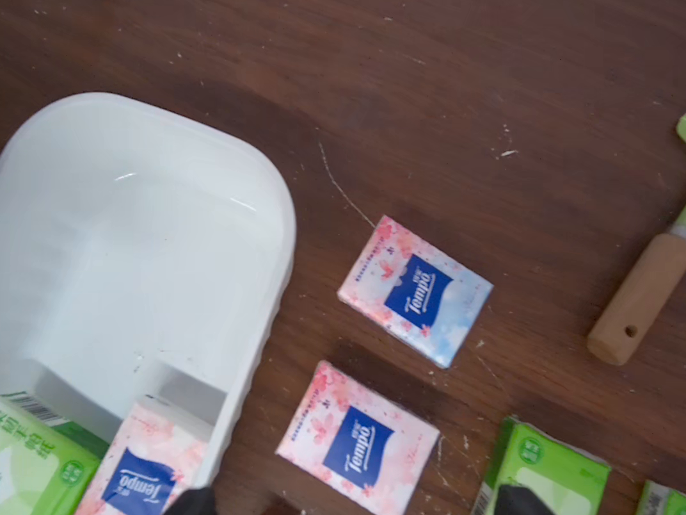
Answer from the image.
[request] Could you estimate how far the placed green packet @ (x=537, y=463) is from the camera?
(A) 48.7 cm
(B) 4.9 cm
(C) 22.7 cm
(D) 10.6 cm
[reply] (C) 22.7 cm
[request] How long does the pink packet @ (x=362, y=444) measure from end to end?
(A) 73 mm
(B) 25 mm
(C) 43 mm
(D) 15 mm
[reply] (A) 73 mm
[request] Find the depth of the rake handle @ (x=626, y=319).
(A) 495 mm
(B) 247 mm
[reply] (B) 247 mm
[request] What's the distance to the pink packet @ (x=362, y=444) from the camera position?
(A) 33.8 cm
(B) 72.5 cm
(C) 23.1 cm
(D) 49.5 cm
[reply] (C) 23.1 cm
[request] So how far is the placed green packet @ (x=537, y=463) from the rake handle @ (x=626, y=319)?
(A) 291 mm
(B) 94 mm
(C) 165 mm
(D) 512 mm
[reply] (B) 94 mm
